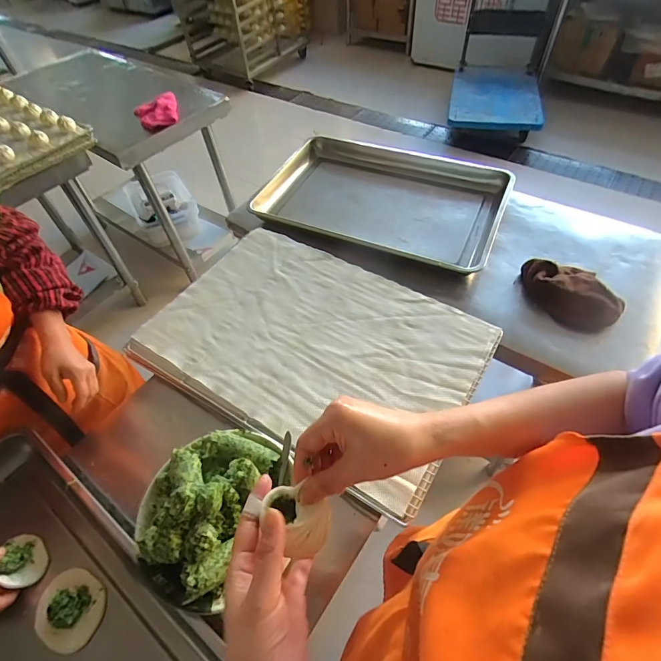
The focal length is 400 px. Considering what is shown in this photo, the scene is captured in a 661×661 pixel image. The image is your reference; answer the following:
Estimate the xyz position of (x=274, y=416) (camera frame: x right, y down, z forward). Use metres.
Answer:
(-0.091, 0.140, 0.642)

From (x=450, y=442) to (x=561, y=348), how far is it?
52.6cm

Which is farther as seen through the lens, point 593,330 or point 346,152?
point 346,152

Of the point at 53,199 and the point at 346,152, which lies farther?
the point at 53,199

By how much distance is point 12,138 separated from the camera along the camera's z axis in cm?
112.8

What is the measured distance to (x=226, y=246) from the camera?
5.660 ft

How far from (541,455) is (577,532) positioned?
0.325 ft

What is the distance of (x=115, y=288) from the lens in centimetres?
165.5

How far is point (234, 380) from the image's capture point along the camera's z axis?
689mm

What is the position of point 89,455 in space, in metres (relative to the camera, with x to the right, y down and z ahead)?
(-0.451, 0.233, 0.739)

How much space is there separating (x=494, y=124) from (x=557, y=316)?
193.7 centimetres

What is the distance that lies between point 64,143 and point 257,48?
1685 millimetres

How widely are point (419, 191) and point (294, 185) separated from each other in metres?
0.333

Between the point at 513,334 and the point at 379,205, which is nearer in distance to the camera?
the point at 513,334

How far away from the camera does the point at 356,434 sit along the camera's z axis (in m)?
0.315

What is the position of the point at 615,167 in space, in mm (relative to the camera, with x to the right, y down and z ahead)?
(1453, -830, 2020)

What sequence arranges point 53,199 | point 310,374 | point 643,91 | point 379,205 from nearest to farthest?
point 310,374, point 379,205, point 53,199, point 643,91

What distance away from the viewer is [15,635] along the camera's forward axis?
0.528 metres

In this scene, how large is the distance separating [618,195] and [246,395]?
227.1cm

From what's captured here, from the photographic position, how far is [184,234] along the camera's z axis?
1.701 metres

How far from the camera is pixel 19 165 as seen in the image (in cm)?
107.7

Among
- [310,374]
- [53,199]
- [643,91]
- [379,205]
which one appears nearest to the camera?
[310,374]

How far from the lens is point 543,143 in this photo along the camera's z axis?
2202mm
